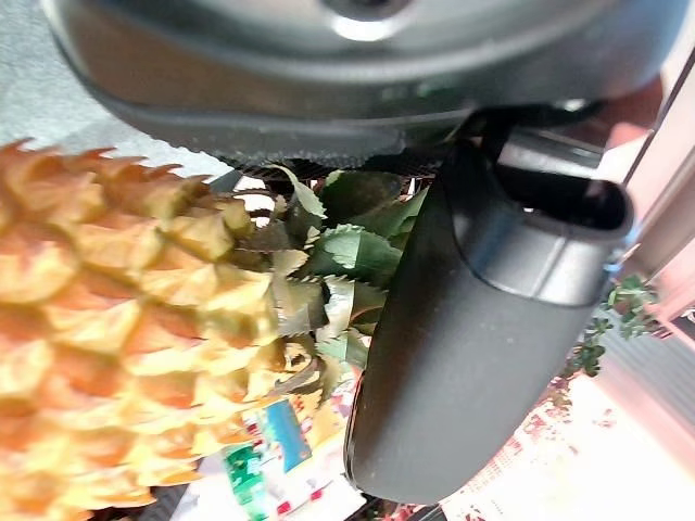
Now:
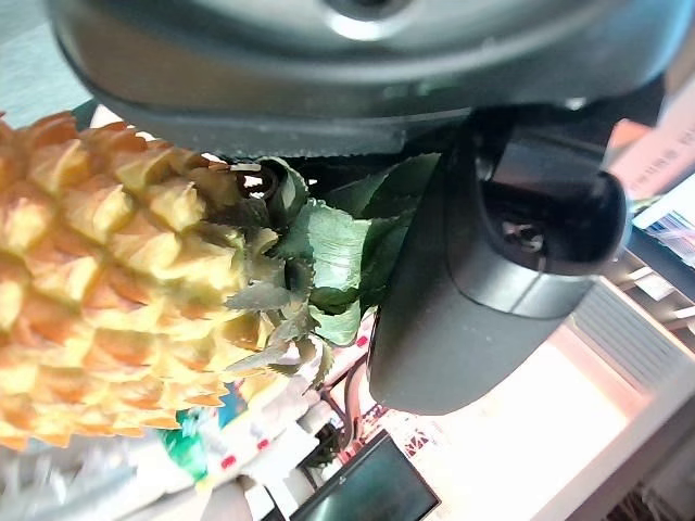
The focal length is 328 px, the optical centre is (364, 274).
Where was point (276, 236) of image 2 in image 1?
moved
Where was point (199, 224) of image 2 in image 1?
moved
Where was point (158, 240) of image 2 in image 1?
moved
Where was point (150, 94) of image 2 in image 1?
on the gripper
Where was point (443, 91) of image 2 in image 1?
on the gripper
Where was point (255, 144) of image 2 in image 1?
on the gripper
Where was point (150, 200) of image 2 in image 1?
moved
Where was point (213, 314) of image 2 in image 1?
moved
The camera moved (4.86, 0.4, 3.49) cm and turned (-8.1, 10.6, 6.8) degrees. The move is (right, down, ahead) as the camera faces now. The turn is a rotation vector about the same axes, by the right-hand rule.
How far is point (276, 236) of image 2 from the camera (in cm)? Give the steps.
In image 1: it moved, so can't triangulate
Depth by eye ≈ 8.3 cm
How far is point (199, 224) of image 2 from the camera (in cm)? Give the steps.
In image 1: it moved, so can't triangulate
Depth by eye ≈ 8.4 cm
